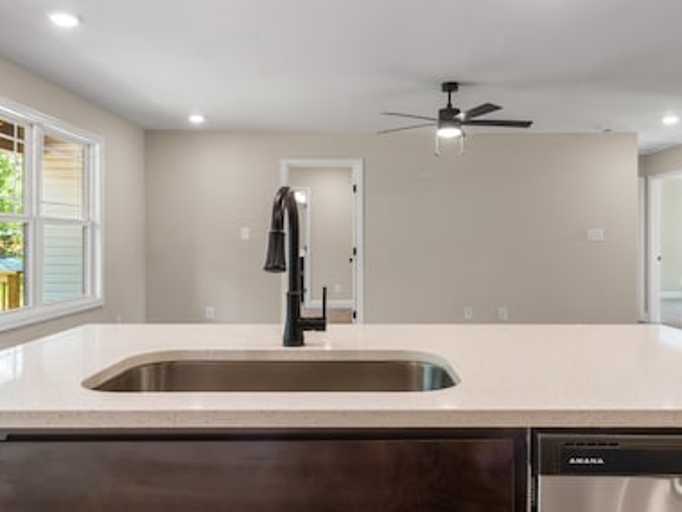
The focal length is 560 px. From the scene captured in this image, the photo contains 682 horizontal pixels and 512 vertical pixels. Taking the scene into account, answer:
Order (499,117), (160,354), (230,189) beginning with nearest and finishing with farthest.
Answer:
1. (160,354)
2. (499,117)
3. (230,189)

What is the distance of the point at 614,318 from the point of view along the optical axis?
627 centimetres

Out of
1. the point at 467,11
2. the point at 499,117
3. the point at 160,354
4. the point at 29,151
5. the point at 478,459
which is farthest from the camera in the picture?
the point at 499,117

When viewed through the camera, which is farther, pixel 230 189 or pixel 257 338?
pixel 230 189

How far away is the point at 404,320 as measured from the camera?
252 inches

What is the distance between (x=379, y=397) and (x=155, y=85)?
13.9 feet

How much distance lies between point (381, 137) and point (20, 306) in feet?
12.7

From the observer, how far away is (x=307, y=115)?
18.3 feet

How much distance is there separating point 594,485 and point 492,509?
0.17 m

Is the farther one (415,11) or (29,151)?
(29,151)

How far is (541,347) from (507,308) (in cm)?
516

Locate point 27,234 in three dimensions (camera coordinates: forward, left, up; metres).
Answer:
(4.46, 2.34, 0.16)

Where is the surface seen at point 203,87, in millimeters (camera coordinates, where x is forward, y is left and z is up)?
(4607, 1085, 1356)

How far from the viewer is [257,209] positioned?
254 inches

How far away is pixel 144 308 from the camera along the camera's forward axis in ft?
21.4

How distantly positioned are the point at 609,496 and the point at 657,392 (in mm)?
216

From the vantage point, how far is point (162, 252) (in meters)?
6.52

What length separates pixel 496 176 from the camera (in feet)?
20.7

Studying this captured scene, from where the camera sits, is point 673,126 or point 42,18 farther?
point 673,126

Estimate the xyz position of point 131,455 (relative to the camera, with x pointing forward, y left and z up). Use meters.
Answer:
(0.94, 0.33, -0.32)

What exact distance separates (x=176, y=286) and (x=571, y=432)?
6051 mm

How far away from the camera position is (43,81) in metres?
4.50

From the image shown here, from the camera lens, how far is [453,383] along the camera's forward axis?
4.20ft
